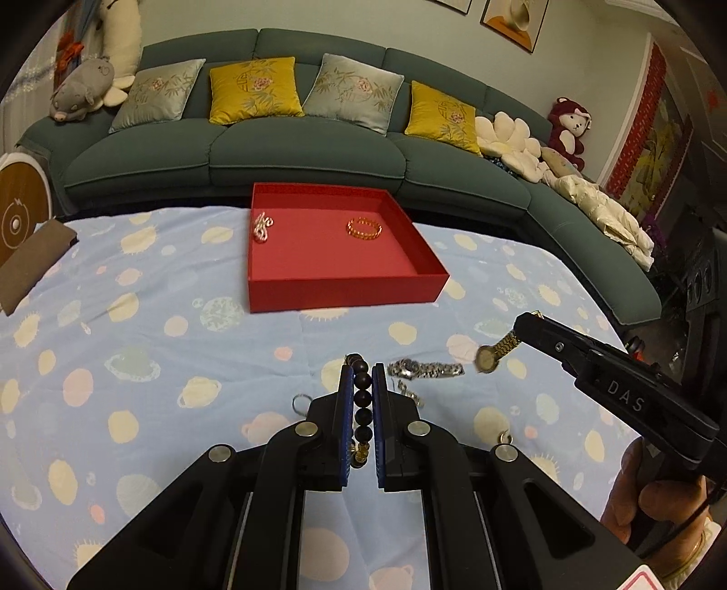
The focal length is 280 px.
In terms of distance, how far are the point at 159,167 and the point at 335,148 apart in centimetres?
63.0

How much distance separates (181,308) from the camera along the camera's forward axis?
0.273 meters

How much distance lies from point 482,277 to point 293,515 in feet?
1.556

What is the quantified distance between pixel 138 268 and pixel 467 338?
1.490 feet

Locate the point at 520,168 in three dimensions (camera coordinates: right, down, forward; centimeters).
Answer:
(83.3, -73.4, 121.6)

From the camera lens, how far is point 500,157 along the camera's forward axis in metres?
1.230

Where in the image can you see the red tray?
(346, 291)

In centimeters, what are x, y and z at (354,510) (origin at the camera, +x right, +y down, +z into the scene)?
(-0.8, 16.5, 18.3)

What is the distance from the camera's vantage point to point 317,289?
296mm

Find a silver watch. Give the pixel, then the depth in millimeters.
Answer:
(425,369), 296 millimeters

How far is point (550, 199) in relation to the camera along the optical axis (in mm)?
1122

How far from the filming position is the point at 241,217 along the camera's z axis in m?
0.415

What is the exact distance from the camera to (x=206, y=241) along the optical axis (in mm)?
356

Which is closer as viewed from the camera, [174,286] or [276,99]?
[174,286]

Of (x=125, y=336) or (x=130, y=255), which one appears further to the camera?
(x=130, y=255)

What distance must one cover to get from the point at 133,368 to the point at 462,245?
1.811ft

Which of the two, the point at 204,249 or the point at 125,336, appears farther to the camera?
the point at 204,249

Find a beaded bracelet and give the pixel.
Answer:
[364, 400]

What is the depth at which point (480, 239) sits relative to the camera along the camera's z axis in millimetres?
561

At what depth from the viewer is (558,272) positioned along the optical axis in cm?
58.0

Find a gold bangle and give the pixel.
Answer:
(364, 227)
